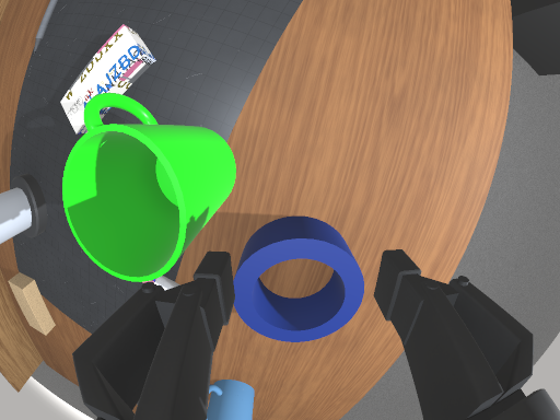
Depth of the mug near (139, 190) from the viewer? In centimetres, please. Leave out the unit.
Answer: 16.9
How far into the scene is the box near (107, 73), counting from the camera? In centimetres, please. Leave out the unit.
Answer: 14.8
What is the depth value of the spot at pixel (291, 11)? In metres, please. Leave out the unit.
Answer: 0.157
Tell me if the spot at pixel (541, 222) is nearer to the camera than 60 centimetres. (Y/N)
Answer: N
